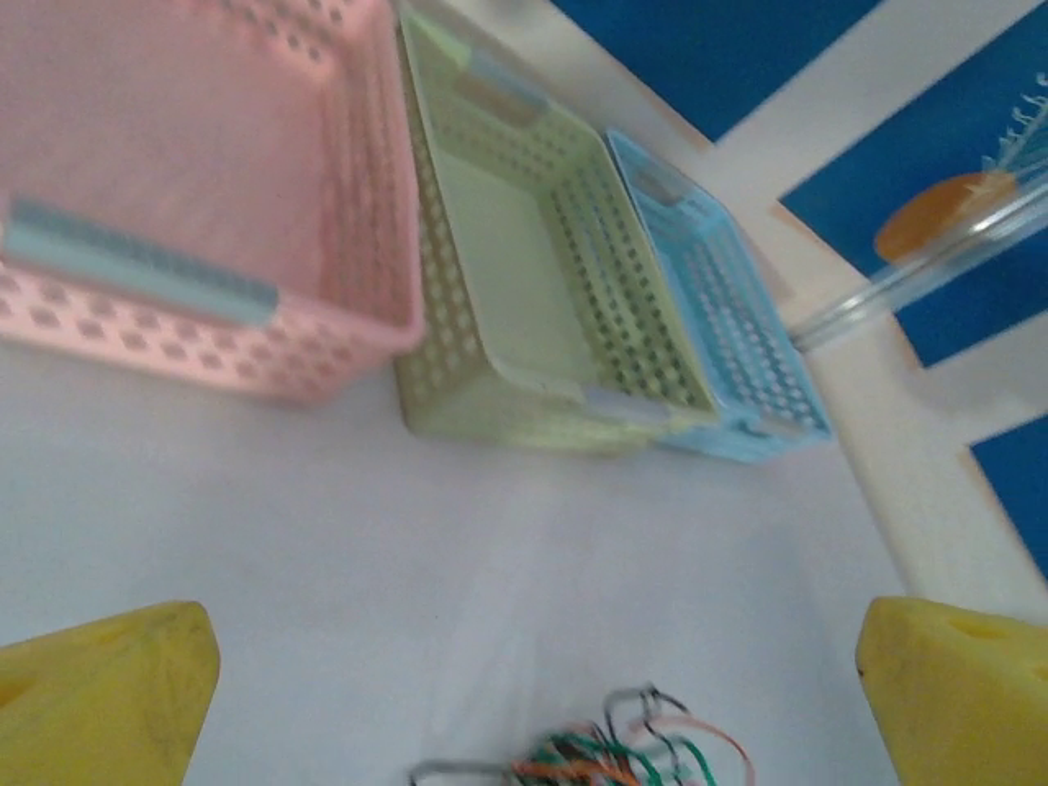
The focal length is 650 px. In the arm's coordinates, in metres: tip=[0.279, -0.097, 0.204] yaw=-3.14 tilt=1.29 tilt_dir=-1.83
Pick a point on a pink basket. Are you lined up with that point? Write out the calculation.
Pink basket: at (231, 131)
Spot straight below the gripper: below the image
Error right in the image ≈ -0.078 m
Error up in the image ≈ 0.322 m
Image right, in the arm's axes = (cos(yaw), sin(yaw)) = (cos(-3.14), sin(-3.14)) = (-1.000, -0.002)
Image up, in the arm's axes = (-sin(yaw), cos(yaw)) = (0.002, -1.000)
Move = error right × image right + error up × image up = -0.078 × (-1.000, -0.002) + 0.322 × (0.002, -1.000) = (0.079, -0.322) m
Goal = tip + move = (0.279, -0.097) + (0.079, -0.322) = (0.358, -0.419) m
Length of the move = √(0.079² + (-0.322)²) = 0.332 m
Lined up (within 0.02 m)? 0.332 ≥ 0.02, so no
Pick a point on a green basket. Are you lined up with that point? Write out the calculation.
Green basket: at (554, 347)
Spot straight below the gripper: below the image
Error right in the image ≈ 0.176 m
Error up in the image ≈ 0.318 m
Image right, in the arm's axes = (cos(yaw), sin(yaw)) = (cos(-3.14), sin(-3.14)) = (-1.000, -0.002)
Image up, in the arm's axes = (-sin(yaw), cos(yaw)) = (0.002, -1.000)
Move = error right × image right + error up × image up = 0.176 × (-1.000, -0.002) + 0.318 × (0.002, -1.000) = (-0.175, -0.318) m
Goal = tip + move = (0.279, -0.097) + (-0.175, -0.318) = (0.104, -0.415) m
Length of the move = √((-0.175)² + (-0.318)²) = 0.363 m
Lined up (within 0.02 m)? 0.363 ≥ 0.02, so no
